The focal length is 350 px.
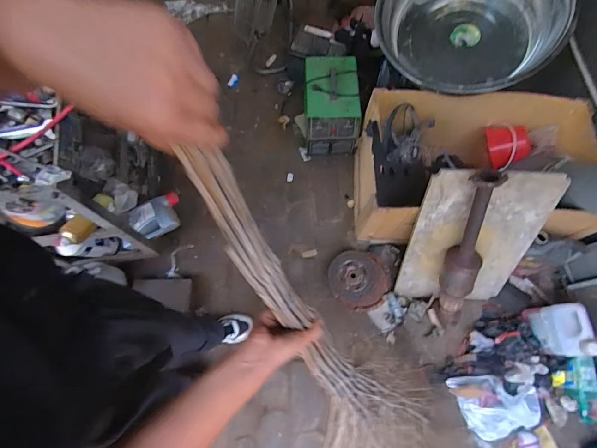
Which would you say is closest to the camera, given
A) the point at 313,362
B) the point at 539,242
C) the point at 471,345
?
the point at 313,362

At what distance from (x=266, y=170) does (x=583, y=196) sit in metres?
1.15

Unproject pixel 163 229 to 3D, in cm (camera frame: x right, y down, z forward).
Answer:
(-48.3, 2.1, 126.7)

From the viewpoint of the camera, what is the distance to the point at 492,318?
1.36m

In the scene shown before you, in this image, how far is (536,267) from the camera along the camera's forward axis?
1293 millimetres

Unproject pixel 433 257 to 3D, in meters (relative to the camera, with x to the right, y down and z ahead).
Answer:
(0.478, 0.119, 1.259)

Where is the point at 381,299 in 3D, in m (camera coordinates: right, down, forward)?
(0.318, 0.292, 1.364)

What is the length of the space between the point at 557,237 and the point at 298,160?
3.418ft

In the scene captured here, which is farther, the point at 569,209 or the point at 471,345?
the point at 471,345

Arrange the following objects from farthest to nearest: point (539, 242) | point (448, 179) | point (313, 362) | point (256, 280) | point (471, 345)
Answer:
point (471, 345), point (539, 242), point (448, 179), point (313, 362), point (256, 280)

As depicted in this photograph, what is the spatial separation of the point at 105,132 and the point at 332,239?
0.93 meters

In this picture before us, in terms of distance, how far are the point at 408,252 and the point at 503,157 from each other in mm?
537

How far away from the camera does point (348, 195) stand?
4.930ft

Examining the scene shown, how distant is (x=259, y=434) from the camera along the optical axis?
1.25 m

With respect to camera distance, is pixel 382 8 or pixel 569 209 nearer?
pixel 569 209

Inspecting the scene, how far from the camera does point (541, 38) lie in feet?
3.54

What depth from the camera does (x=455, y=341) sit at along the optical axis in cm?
134.5

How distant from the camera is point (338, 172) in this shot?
1562mm

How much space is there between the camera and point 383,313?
1.36 m

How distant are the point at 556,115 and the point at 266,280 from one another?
1.44 m

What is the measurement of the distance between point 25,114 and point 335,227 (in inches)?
42.50

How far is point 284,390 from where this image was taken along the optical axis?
1298 millimetres
